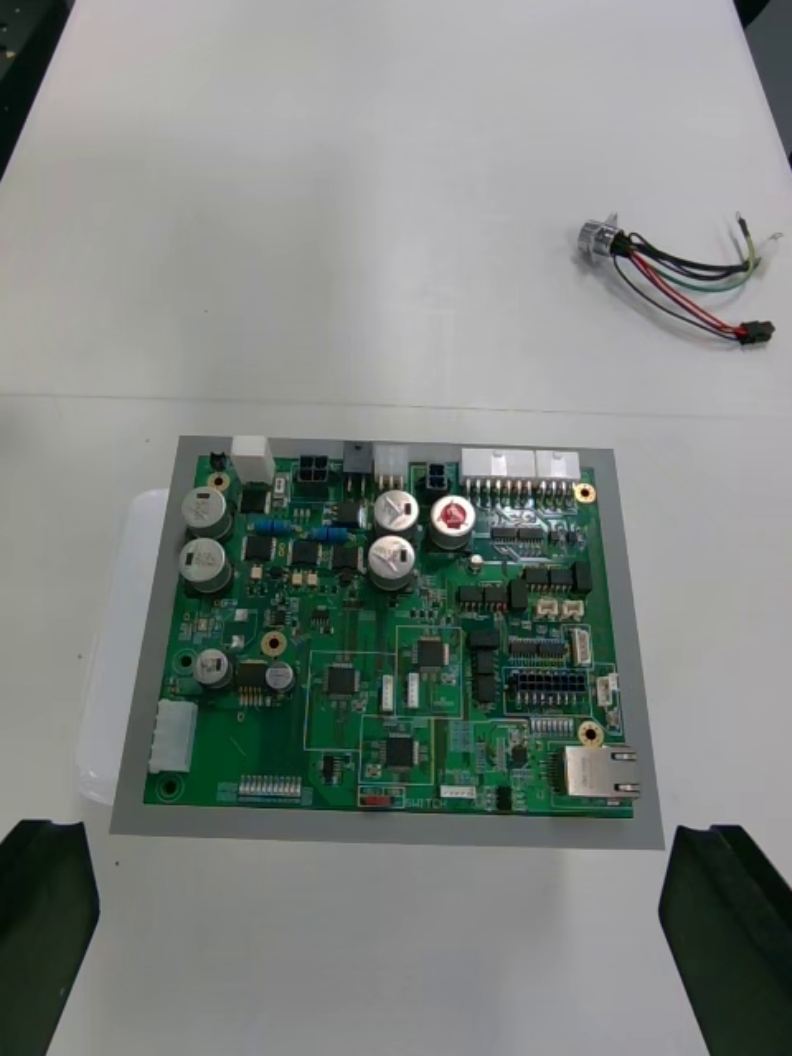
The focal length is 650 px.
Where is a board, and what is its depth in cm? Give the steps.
Location: (504, 669)
Endpoints: (171, 628), (613, 644)
Size in pixels = √((613 - 171)² + (644 - 628)²) = 442 px
True size ≈ 17.2 cm
Distance = focal length × true size / size in pixels = 650 × 17.2 / 442 = 25.3 cm
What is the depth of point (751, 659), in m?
0.388
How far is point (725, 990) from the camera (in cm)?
8.3
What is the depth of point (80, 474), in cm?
43.5
